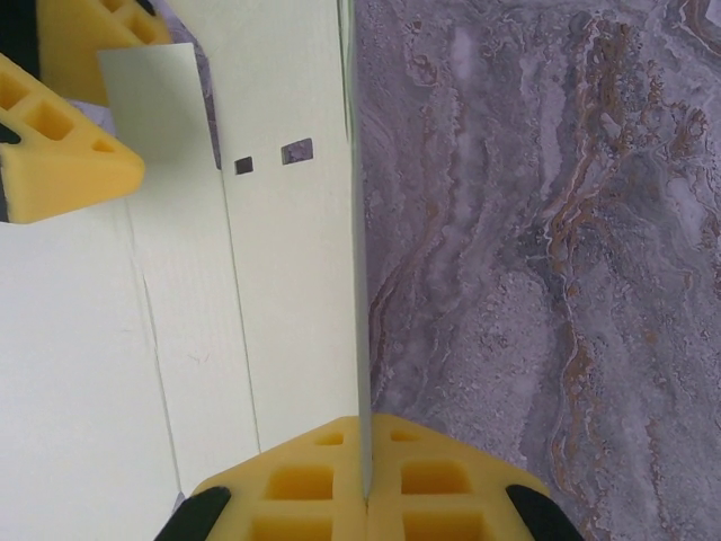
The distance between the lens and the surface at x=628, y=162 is 0.252 meters.
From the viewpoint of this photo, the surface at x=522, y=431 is 0.247 meters away.
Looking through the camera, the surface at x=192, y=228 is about 0.182 meters away.
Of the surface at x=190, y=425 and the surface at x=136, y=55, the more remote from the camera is the surface at x=190, y=425.
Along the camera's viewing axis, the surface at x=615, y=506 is 0.238 meters out.
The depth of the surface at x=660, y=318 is 0.244 meters.
